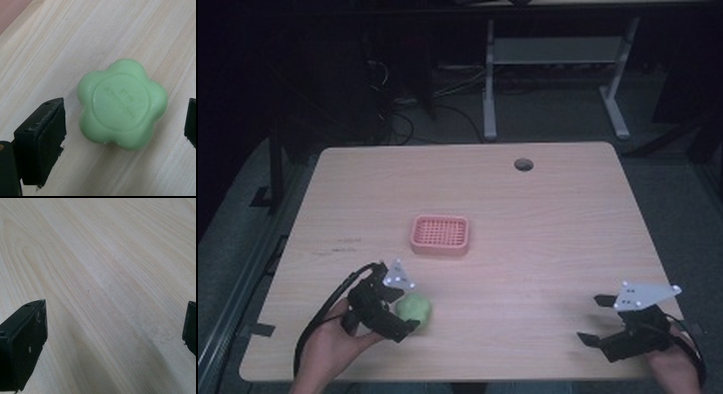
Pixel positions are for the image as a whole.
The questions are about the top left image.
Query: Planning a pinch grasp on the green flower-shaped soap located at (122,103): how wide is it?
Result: 6.0 centimeters
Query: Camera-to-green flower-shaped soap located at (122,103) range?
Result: 11.6 centimeters
